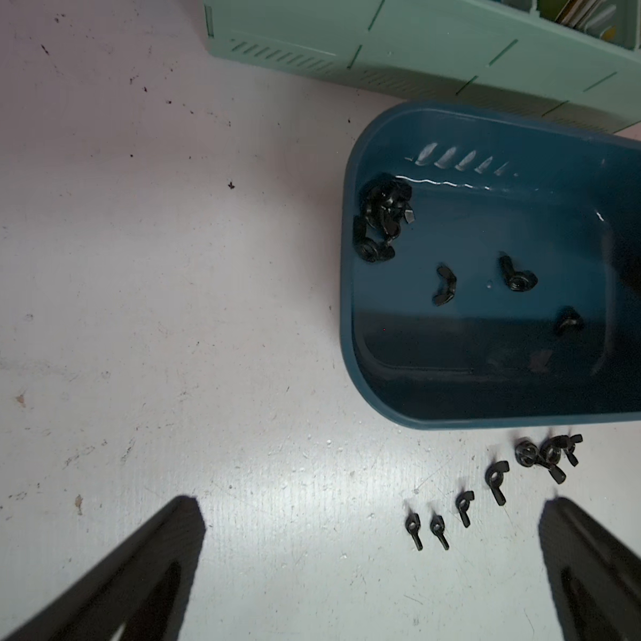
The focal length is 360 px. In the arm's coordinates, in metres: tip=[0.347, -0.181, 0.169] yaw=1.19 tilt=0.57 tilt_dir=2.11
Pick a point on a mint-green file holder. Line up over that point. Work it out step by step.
Mint-green file holder: at (466, 49)
Where the gripper would land: (286, 390)
Gap right in the picture ~ 0.093 m
Gap up in the picture ~ 0.189 m
Picture right, in the arm's axes = (cos(yaw), sin(yaw)) = (cos(1.19), sin(1.19)) = (0.372, 0.928)
Picture up, in the arm's axes = (-sin(yaw), cos(yaw)) = (-0.928, 0.372)
Move = gap right * picture right + gap up * picture up = 0.093 * (0.372, 0.928) + 0.189 * (-0.928, 0.372) = (-0.141, 0.157) m
New position = tip + move = (0.347, -0.181) + (-0.141, 0.157) = (0.206, -0.024) m
Distance to move = sqrt((-0.141)**2 + 0.157**2) = 0.211 m
Lined up before moving (within 0.02 m)? 0.211 >= 0.02, so no
